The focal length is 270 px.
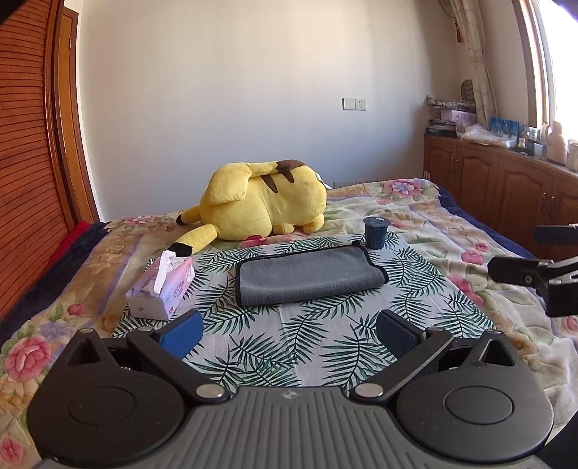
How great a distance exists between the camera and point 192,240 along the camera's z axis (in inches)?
25.71

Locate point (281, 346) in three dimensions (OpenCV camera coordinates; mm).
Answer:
(-15, 139, 374)

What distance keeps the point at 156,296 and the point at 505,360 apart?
456 mm

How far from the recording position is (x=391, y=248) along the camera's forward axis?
0.621m

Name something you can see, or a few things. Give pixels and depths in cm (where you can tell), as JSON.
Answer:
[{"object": "dark blue cup", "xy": [376, 233], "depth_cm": 60.2}, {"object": "yellow plush toy", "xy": [260, 202], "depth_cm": 72.9}, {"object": "tissue box", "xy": [163, 289], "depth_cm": 42.5}, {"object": "grey towel", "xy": [307, 276], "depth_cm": 51.7}, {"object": "leaf-print cloth", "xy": [289, 339], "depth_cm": 38.4}, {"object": "wardrobe", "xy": [25, 144]}]

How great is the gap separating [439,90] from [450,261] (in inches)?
66.38

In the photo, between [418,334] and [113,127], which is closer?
[418,334]

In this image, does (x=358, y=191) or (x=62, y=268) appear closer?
(x=62, y=268)

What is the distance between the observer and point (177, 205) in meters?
1.670

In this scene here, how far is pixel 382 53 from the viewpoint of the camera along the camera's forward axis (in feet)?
4.496

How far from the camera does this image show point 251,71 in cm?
135.6

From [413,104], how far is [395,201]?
112.6cm

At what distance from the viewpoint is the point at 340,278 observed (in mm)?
490

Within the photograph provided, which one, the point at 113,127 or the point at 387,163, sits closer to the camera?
the point at 113,127

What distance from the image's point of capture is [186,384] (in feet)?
0.200

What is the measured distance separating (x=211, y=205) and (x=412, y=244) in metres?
0.550

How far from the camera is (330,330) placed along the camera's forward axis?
0.397 m

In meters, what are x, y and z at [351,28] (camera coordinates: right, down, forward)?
(0.389, -1.449, 1.277)
